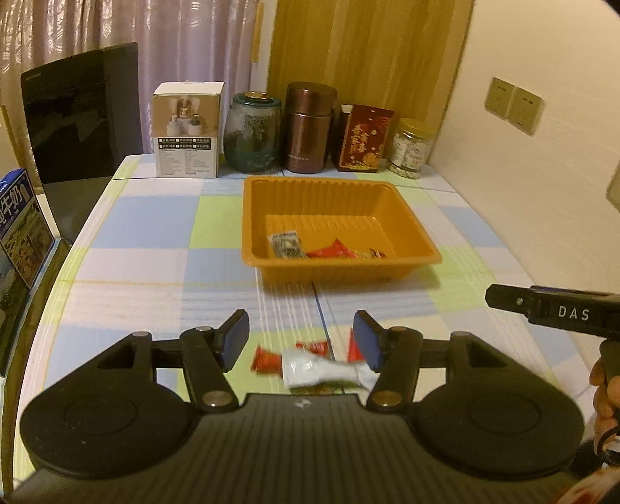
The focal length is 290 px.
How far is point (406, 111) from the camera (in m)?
0.685
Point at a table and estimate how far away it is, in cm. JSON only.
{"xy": [155, 217], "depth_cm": 45.2}
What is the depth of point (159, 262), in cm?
38.0
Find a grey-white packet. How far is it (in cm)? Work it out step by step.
Location: (286, 244)
Opposite edges: (272, 248), (301, 243)
Apparent span = √((301 − 272)² + (248 − 243)²) = 29 px
Real span ≈ 4.2 cm
Depth = focal length × real span ÷ apparent span = 290 × 4.2 ÷ 29 = 42.0 cm
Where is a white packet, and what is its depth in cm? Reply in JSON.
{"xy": [322, 370], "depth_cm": 27.7}
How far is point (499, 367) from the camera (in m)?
0.064
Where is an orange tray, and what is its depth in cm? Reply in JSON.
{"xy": [341, 264], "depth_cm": 34.3}
